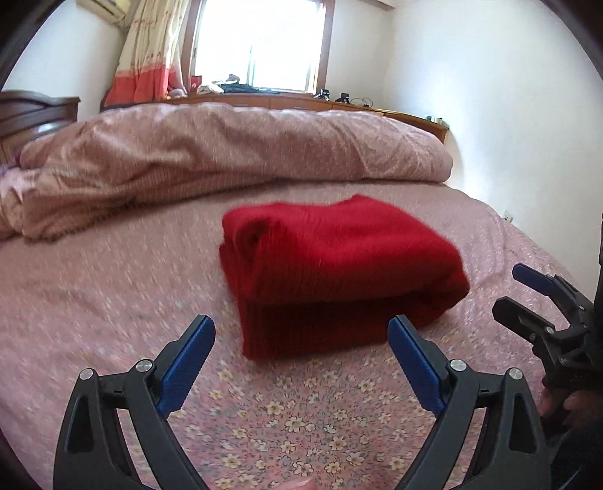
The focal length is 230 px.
Is it the case that the spot at pixel column 170, row 224 is closer to the camera than the spot at pixel column 436, row 334? Yes or no?
No.
The spot at pixel column 356, row 351 vs the spot at pixel column 399, row 129: is the first one farther from the camera? Yes or no?
No.
Depth to the spot at pixel column 288, row 450, please. No need to be exact.
11 centimetres.
Work out how far the spot at pixel column 266, row 242 is from the camera's viewpoint. No need to be exact.
13 centimetres.
Length of the straight line joining the spot at pixel column 436, row 334 and the spot at pixel column 356, row 351? No need to be exact.
10 centimetres.
